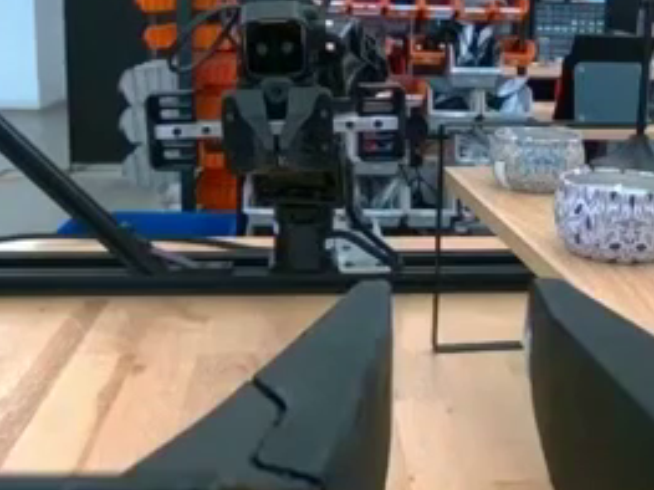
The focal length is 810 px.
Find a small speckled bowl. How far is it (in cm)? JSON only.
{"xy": [538, 152], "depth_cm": 51.4}
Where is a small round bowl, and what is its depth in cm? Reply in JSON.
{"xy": [615, 205], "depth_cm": 37.2}
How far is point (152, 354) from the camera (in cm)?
61.2
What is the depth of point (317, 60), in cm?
62.5
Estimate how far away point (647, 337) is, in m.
0.085
